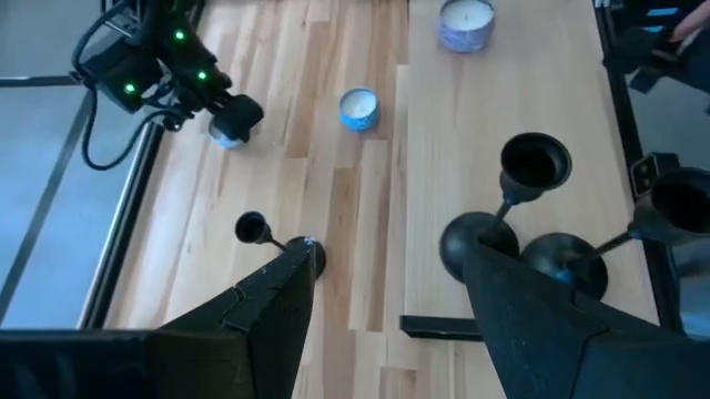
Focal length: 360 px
Question: For a 3 cm opening, is the blue-patterned candle cup seen at (x=358, y=101) narrow enough?
A) Yes B) No
Answer: B

Question: For this photo, is the candlestick holder seen at (x=536, y=160) or the blue-patterned candle cup seen at (x=358, y=101) closer to the camera?
A) the candlestick holder B) the blue-patterned candle cup
Answer: A

